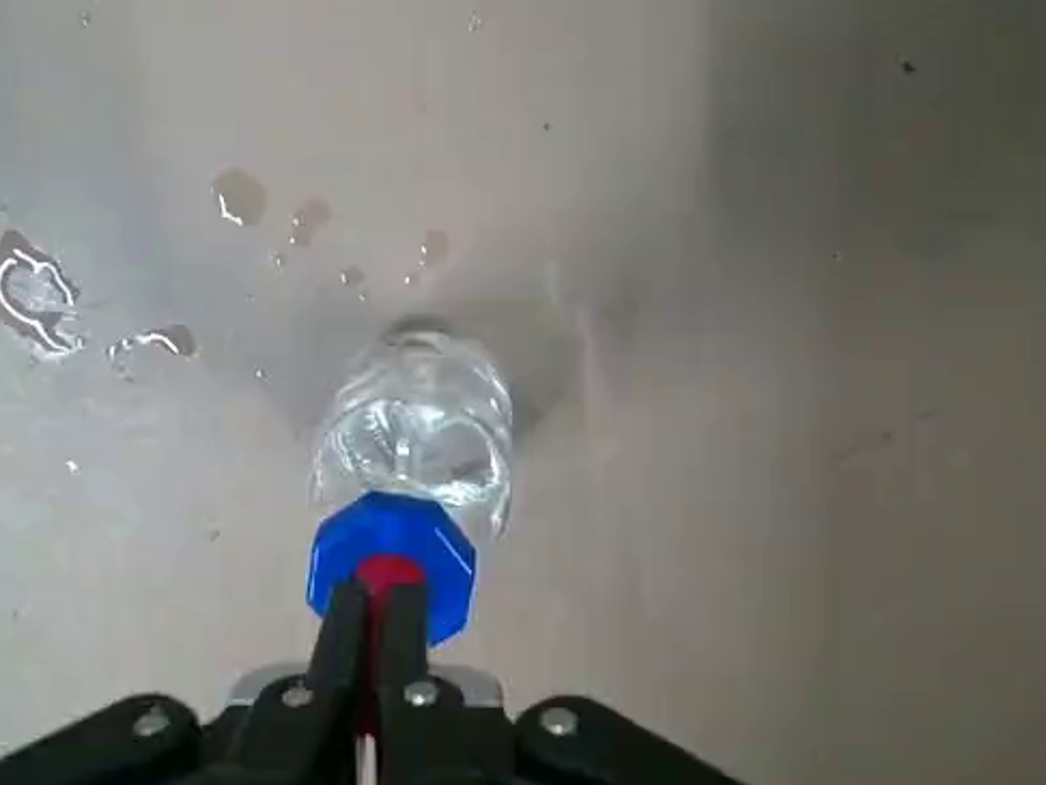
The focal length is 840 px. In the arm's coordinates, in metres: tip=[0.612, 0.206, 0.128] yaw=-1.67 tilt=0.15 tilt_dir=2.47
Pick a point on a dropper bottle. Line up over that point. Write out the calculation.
Dropper bottle: at (407, 457)
Going straight down, the gripper lands at: (413, 500)
Error right in the picture ≈ -0.002 m
Error up in the picture ≈ 0.009 m
Picture right, in the arm's axes = (cos(yaw), sin(yaw)) = (cos(-1.67), sin(-1.67)) = (-0.099, -0.995)
Picture up, in the arm's axes = (-sin(yaw), cos(yaw)) = (0.995, -0.099)
Move = error right · picture right + error up · picture up = -0.002 · (-0.099, -0.995) + 0.009 · (0.995, -0.099) = (0.009, 0.001) m
Goal = tip + move = (0.612, 0.206) + (0.009, 0.001) = (0.621, 0.207) m
Distance to move = √(0.009² + 0.001²) = 0.009 m
Lined up before moving (within 0.02 m)? 0.009 < 0.02, so yes
